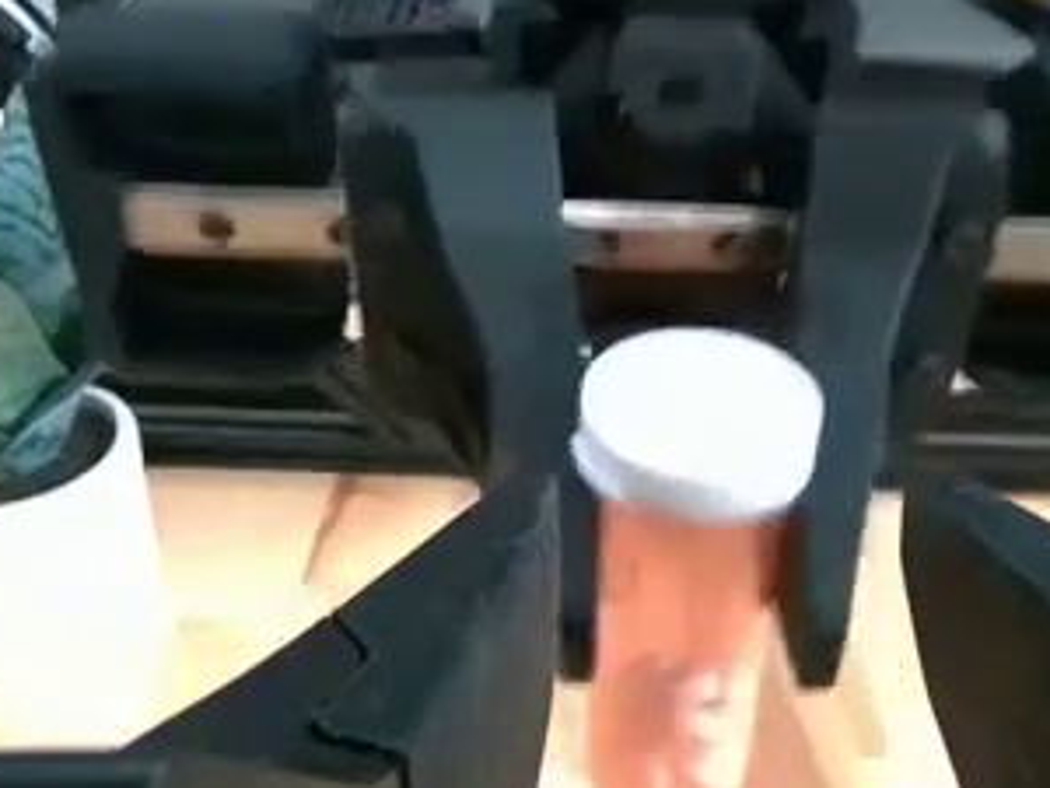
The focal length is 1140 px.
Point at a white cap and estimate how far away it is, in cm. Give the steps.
Location: (701, 404)
Opposite edges: (582, 403), (817, 443)
Span in the image = √((817 − 582)² + (443 − 403)²) = 238 px
True span ≈ 2.7 cm
Distance = focal length × true span / span in the image = 1140 × 2.7 / 238 = 12.9 cm
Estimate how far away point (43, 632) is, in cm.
41.3
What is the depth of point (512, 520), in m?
0.092
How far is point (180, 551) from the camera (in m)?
0.485
